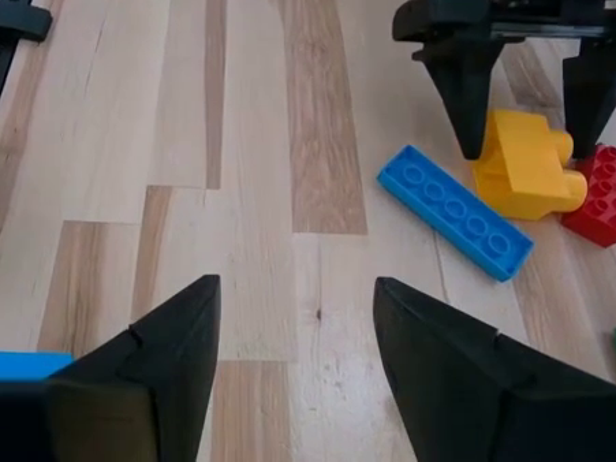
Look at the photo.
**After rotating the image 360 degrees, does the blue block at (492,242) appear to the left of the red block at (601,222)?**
Yes.

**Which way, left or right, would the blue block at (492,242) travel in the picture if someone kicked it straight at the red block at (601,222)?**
Right.

